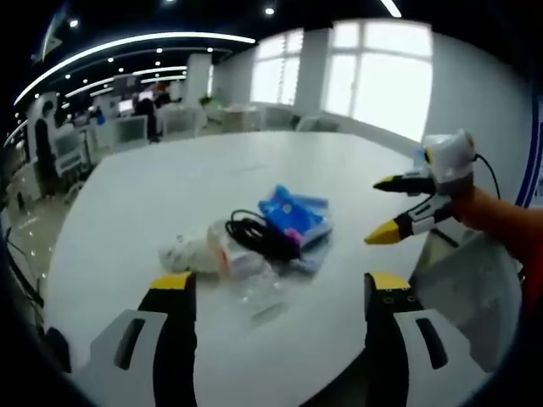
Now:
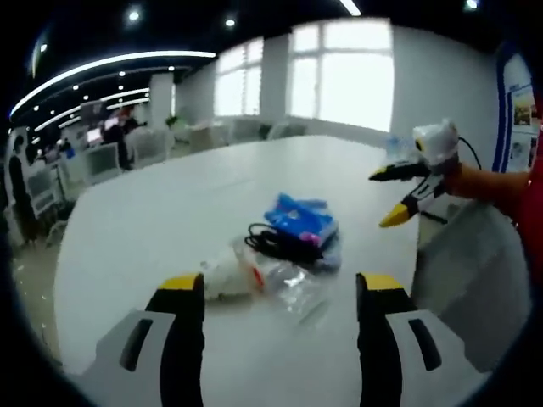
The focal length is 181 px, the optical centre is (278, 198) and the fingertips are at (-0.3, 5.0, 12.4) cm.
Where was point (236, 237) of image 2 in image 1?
[219, 220]
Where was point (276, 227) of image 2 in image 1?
[266, 218]
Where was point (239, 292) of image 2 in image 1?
[206, 270]
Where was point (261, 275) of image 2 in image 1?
[228, 259]
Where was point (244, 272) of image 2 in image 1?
[213, 252]
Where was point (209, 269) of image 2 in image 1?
[182, 243]
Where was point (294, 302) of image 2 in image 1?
[254, 294]
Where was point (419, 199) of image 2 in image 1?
[414, 220]
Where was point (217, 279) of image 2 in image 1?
[187, 253]
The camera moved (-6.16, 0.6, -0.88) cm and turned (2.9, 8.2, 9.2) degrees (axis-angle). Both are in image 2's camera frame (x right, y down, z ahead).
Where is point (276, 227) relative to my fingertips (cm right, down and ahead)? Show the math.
Same point in image 1: (266, 218)
Lens distortion: small
Corrected for the turn = (266, 218) rotated by (-2.9, -8.2, -9.2) degrees = (244, 232)
Parallax in x = 244 - 276 = -32 px
Pixels from centre = 244 - 278 = -34 px
Depth = (focal length * move right - pixels from centre * move ahead) / parallax = (181 * (-6.16) - (-34) * (-0.88)) / (-32) = (-1114.96 - 29.92) / (-32) = -1144.88 / (-32) = 35.8 cm
Right of the camera = (x - centre x) * depth / focal length = (276 - 278) * 35.8 / 181 = -0.4 cm
Down from the camera = (y - centre y) * depth / focal length = (227 - 198) * 35.8 / 181 = 5.7 cm
Offset = (right, down, depth) - fingertips = (-0.4, 5.7, 35.8) - (-0.3, 5.0, 12.4) = (-0.1, 0.7, 23.4) cm
Between the fingers? no
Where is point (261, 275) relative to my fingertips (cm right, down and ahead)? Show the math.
Same point in image 1: (228, 259)
Lens distortion: small
Corrected for the turn = (228, 259) rotated by (-2.9, -8.2, -9.2) degrees = (210, 283)
Parallax in x = 210 - 261 = -51 px
Pixels from centre = 210 - 278 = -68 px
Depth = (focal length * move right - pixels from centre * move ahead) / parallax = (181 * (-6.16) - (-68) * (-0.88)) / (-51) = (-1114.96 - 59.84) / (-51) = -1174.8 / (-51) = 23.0 cm
Right of the camera: about -2.3 cm
Down from the camera: about 10.4 cm
Offset = (right, down, depth) - fingertips = (-2.3, 10.4, 23.0) - (-0.3, 5.0, 12.4) = (-2.0, 5.4, 10.6) cm
Between the fingers? no
